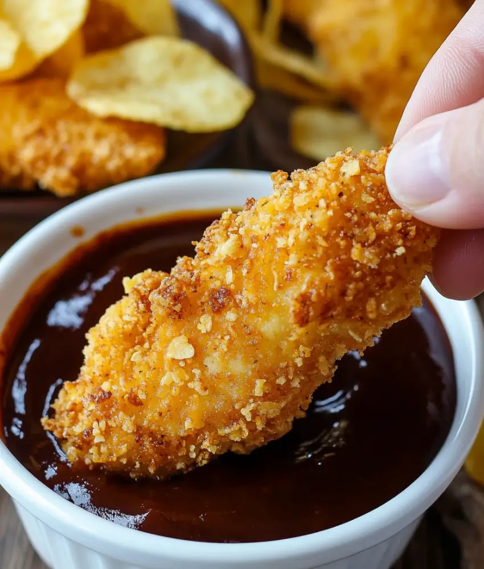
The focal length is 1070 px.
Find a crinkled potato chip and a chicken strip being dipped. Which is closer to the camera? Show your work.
Crinkled potato chip: at (161, 86), depth ≈ 31.1 cm
Chicken strip being dipped: at (245, 322), depth ≈ 18.5 cm
Comparison: 18.5 < 31.1
Answer: chicken strip being dipped
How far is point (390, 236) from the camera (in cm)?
18.0
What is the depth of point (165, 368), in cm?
19.1
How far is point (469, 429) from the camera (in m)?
0.20
